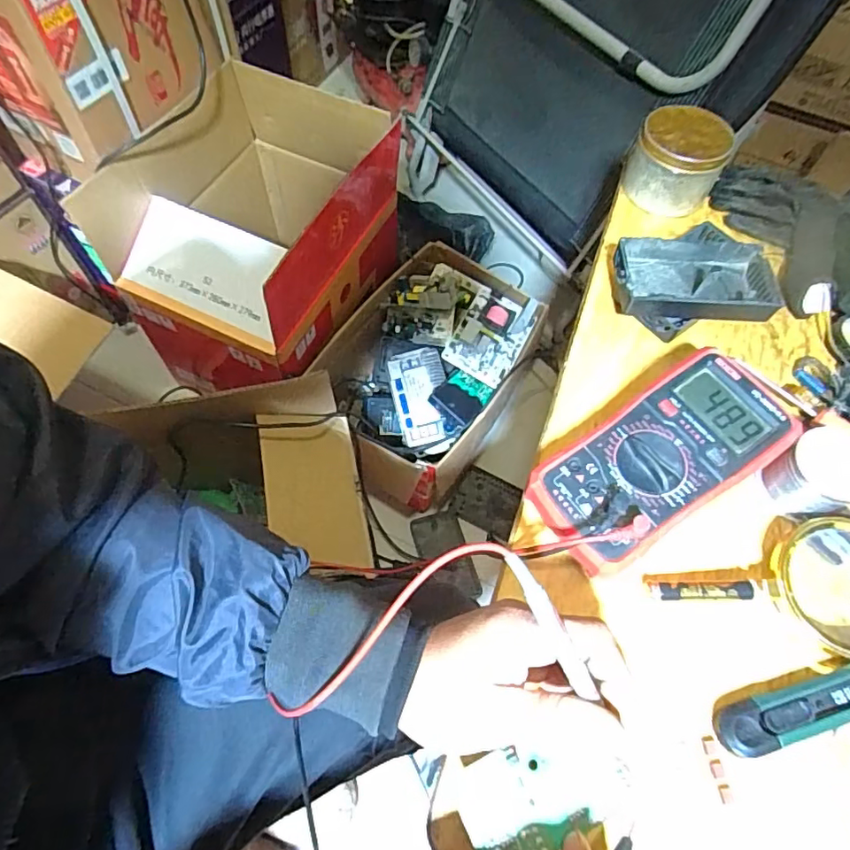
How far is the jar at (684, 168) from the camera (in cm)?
54.1
